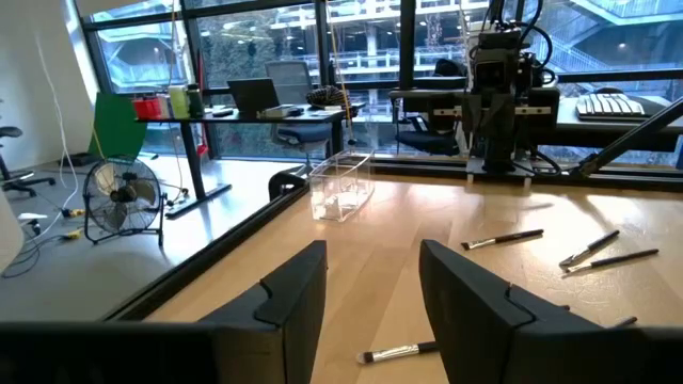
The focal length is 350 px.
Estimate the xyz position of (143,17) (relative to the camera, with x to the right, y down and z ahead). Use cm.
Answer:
(-207.9, -183.8, 353.3)

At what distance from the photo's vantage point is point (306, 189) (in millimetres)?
686

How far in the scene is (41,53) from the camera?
373.4 cm

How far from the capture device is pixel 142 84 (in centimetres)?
381.6

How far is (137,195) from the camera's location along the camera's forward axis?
2.60m

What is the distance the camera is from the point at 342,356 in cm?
30.1

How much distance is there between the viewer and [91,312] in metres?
1.80

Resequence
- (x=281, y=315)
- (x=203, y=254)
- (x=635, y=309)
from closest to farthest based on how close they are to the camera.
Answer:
(x=281, y=315) < (x=635, y=309) < (x=203, y=254)

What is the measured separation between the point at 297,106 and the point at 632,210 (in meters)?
2.23

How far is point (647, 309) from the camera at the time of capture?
1.077 feet

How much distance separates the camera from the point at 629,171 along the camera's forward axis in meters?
0.64

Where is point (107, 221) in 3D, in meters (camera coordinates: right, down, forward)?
(-1.803, 0.198, 2.600)

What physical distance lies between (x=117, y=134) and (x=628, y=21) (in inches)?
171.47

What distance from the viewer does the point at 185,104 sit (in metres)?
2.53

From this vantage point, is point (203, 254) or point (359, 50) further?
point (359, 50)

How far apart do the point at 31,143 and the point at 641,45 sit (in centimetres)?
608.9

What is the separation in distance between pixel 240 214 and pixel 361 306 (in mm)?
2687

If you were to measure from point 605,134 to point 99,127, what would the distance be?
3.92 meters

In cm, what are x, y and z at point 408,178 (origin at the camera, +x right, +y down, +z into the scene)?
(13.4, -3.5, 72.9)

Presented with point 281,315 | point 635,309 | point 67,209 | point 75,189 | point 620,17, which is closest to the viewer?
point 281,315

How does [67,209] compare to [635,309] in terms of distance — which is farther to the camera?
[67,209]

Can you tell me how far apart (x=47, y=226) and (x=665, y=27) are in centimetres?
509.9

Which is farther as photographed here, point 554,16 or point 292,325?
point 554,16
